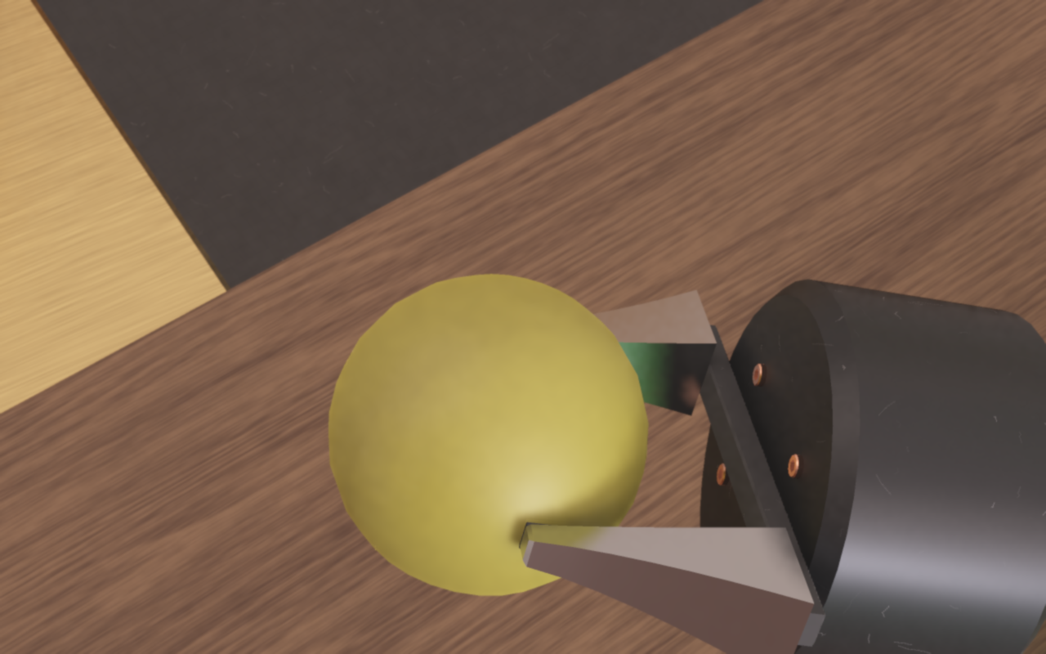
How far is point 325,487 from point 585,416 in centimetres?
31.0

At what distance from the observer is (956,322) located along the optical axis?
431 millimetres

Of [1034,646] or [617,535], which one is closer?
[617,535]

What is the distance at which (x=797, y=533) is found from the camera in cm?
41.8

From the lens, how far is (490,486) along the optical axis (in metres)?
0.397

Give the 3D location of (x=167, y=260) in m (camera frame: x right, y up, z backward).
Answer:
(-0.221, 0.042, -1.280)

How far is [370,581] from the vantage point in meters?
0.687

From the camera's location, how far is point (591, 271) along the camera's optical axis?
2.534 ft

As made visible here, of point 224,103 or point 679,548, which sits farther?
point 224,103

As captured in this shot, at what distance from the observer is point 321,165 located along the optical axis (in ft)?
6.259

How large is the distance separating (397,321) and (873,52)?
49.6cm

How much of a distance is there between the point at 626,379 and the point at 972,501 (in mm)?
73

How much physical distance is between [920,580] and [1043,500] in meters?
0.030

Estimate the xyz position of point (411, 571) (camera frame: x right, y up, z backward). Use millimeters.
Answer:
(-23, -50, -418)

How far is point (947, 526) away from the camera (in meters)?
0.408

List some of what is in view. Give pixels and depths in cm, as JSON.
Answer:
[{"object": "ball", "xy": [485, 429], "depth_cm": 39.6}]

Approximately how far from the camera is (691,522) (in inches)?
28.66

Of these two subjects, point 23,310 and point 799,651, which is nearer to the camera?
point 799,651
